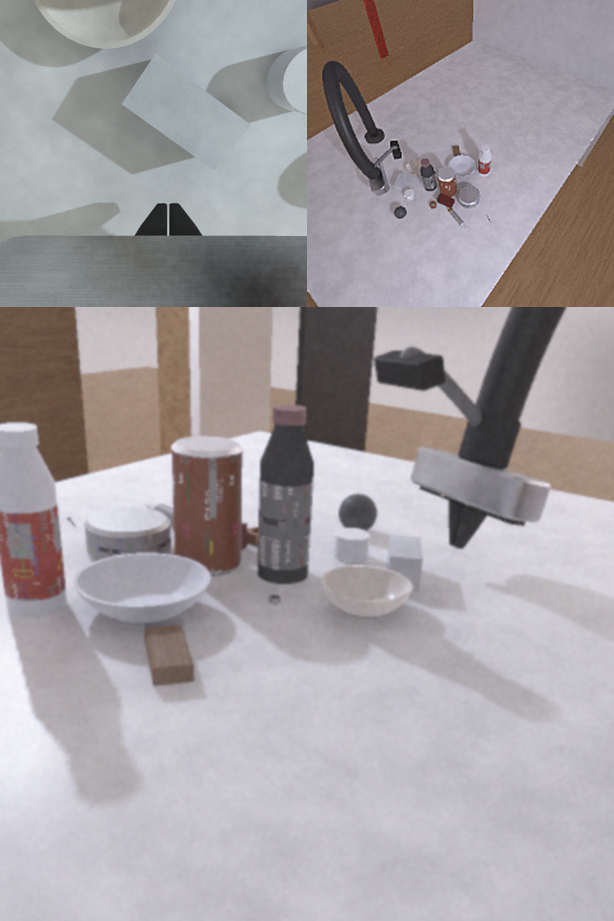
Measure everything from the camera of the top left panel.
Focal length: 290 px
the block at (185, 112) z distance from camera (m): 0.152
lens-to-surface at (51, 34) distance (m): 0.178
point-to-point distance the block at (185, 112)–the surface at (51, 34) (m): 0.098
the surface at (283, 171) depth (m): 0.190
